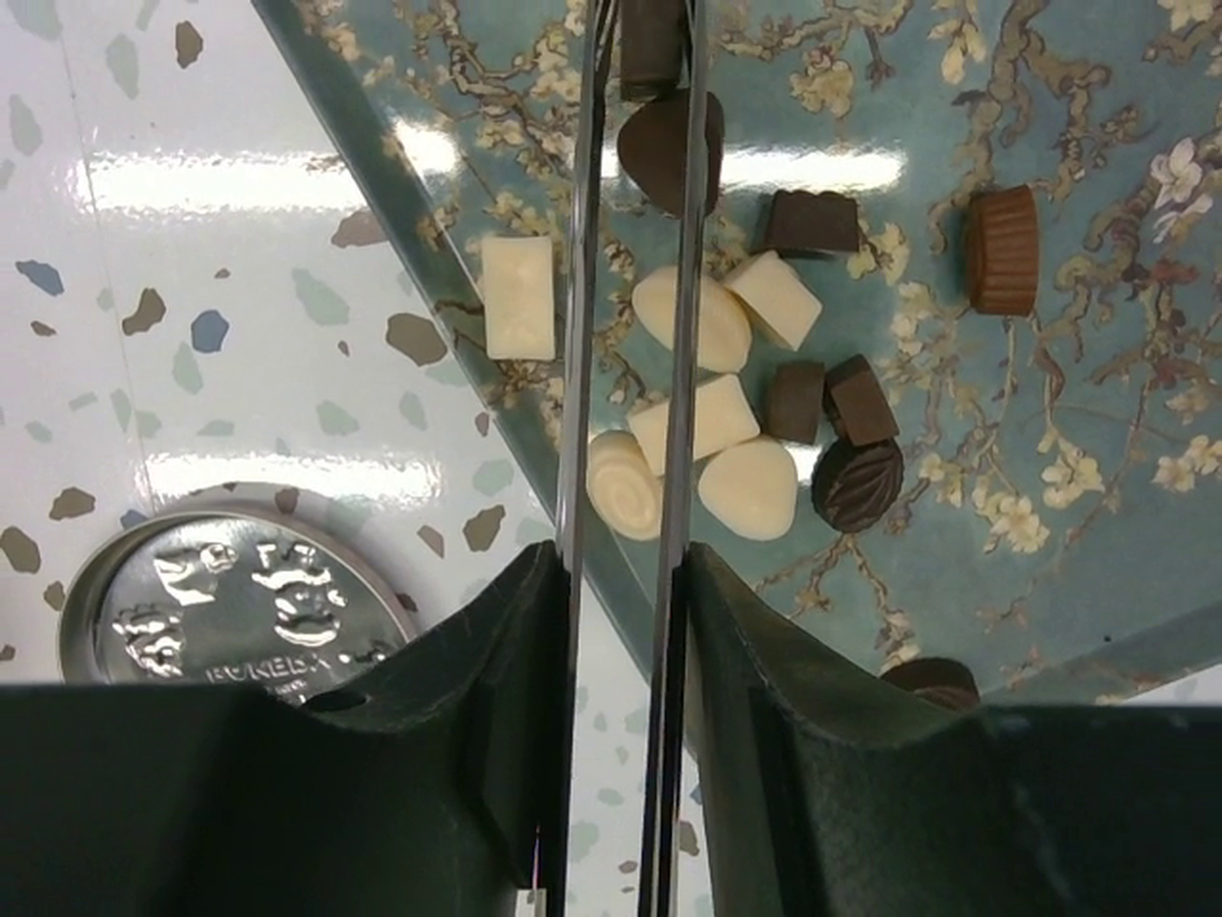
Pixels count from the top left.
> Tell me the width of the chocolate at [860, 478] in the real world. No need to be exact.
1 in
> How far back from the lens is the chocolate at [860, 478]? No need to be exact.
The camera is 9 in from the chocolate at [860, 478].
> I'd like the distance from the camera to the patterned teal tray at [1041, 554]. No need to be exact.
Estimated at 10 in.
